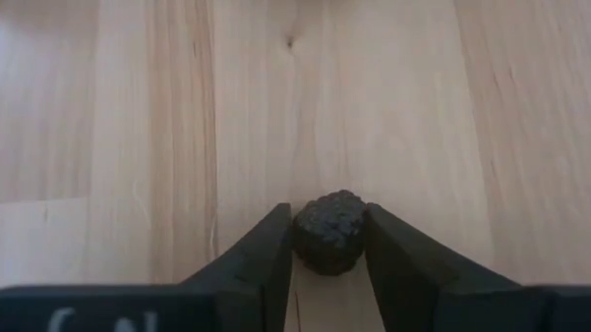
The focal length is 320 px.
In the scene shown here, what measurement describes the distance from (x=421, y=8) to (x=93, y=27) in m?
0.120

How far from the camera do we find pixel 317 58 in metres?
0.113

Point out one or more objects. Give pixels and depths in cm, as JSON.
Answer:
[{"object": "small dark bumpy berry", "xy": [326, 233], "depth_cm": 8.7}]

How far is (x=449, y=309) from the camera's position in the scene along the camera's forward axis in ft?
0.202

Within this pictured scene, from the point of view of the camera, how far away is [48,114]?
4.52 inches

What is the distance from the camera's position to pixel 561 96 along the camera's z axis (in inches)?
4.20

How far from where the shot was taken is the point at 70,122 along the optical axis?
114 millimetres

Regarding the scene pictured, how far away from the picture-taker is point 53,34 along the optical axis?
0.392ft

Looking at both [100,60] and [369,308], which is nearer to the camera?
[369,308]

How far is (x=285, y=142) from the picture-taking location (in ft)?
0.357

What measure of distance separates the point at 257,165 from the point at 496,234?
8.1 centimetres

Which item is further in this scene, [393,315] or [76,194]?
[76,194]

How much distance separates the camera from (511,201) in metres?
0.102

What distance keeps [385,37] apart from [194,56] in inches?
2.70

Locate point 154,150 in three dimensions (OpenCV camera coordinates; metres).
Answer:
(-0.048, -0.005, 0.111)

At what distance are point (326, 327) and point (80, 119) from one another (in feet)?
0.359

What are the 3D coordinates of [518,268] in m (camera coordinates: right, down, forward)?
(0.071, 0.033, 0.099)
